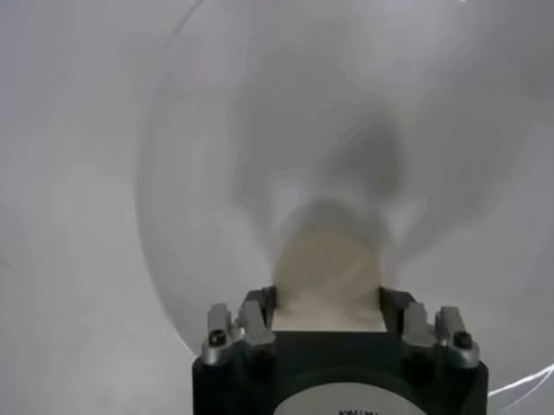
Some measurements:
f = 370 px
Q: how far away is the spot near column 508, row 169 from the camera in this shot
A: 0.232 meters
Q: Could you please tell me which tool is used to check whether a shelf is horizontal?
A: A spirit level.
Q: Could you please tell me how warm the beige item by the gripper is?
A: I'm sorry, but a photo can't show how warm it is.
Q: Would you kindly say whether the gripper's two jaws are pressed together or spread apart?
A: The two jaws are spread apart, with a gap between them.
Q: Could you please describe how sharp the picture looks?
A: Rather soft and blurry.
